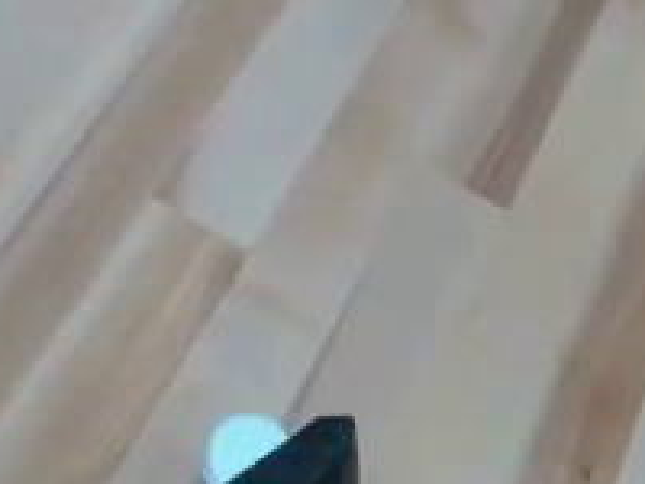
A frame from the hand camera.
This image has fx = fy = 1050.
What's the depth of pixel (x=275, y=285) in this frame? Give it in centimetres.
Around 42.2 centimetres.
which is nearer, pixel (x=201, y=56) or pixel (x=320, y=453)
Pixel (x=320, y=453).
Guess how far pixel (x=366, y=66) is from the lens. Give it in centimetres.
Around 47.5 centimetres.
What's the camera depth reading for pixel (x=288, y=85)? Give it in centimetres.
Around 46.2 centimetres.
